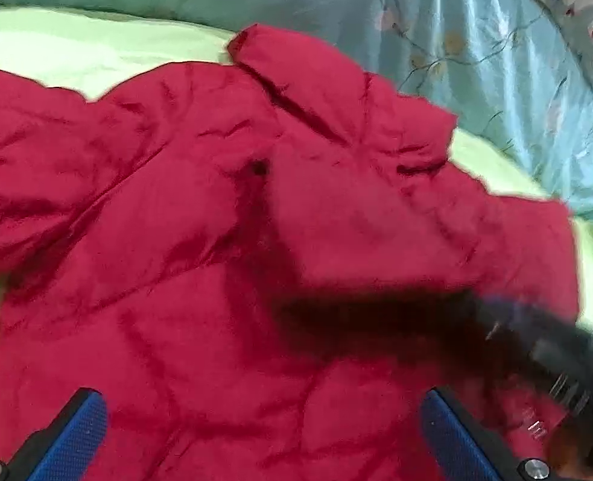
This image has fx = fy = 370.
Prompt: between the point at <358, 448> and the point at <264, 477> which is further from camera
Response: The point at <358, 448>

Prompt: Figure out whether the point at <189, 339> or the point at <253, 194> is nearer the camera.
Response: The point at <189, 339>

Prompt: Quick check: how far is the point at <22, 152> from the point at <274, 97>? (in cm)
Response: About 21.2 cm

Prompt: Give me the range from the camera to the point at <282, 331>. (in cm)
Response: About 18.6 cm

Prompt: Work out whether the point at <274, 97> or the point at <22, 152> is the more distant one.
Response: The point at <274, 97>

Prompt: Please estimate how far the point at <189, 339> lies from the point at <264, 477>. (in cm)
Response: About 7.2 cm

